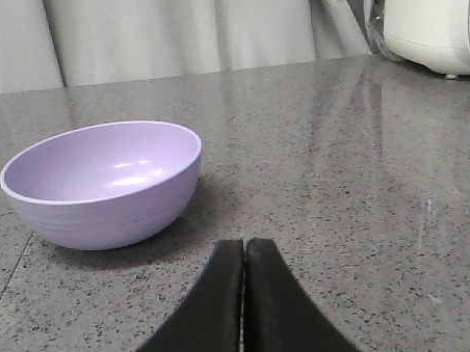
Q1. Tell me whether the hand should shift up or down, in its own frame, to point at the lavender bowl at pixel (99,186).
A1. Go down.

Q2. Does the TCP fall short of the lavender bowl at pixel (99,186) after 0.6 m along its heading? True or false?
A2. false

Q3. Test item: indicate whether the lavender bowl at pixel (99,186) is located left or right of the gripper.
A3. Going by the photo, left.

